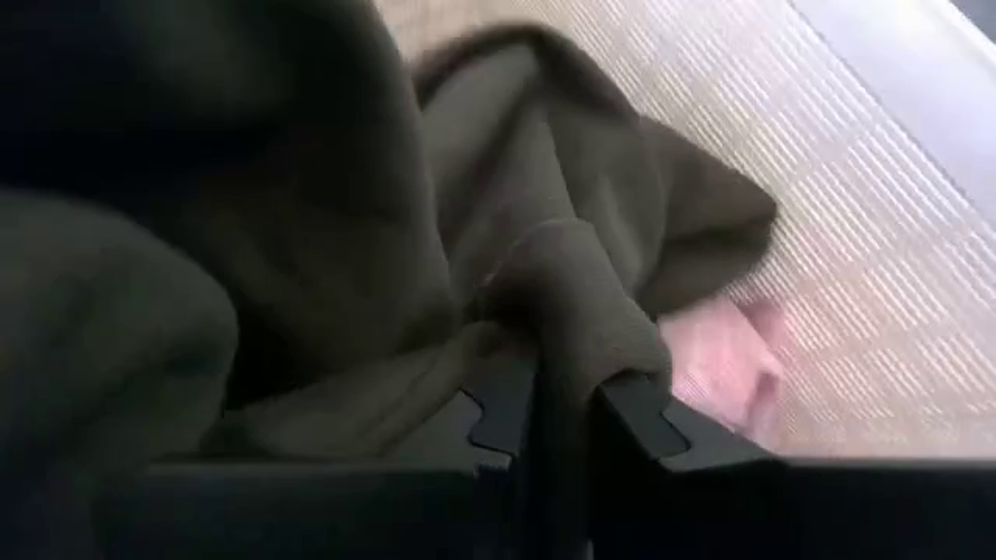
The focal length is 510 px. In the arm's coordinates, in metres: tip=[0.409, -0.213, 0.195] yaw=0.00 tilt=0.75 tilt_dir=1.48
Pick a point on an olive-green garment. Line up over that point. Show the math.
Olive-green garment: at (568, 318)
Going straight down, the gripper lands at: (546, 367)
Error right in the image ≈ 0.001 m
Error up in the image ≈ 0.005 m
Image right, in the arm's axes = (cos(yaw), sin(yaw)) = (cos(0.00), sin(0.00)) = (1.000, 0.000)
Image up, in the arm's axes = (-sin(yaw), cos(yaw)) = (0.000, 1.000)
Move = error right * image right + error up * image up = 0.001 * (1.000, 0.000) + 0.005 * (0.000, 1.000) = (0.001, 0.005) m
Goal = tip + move = (0.409, -0.213) + (0.001, 0.005) = (0.410, -0.208) m
Length of the move = sqrt(0.001^2 + 0.005^2) = 0.005 m
Already lined up (within 0.02 m)? 0.005 < 0.02, so yes
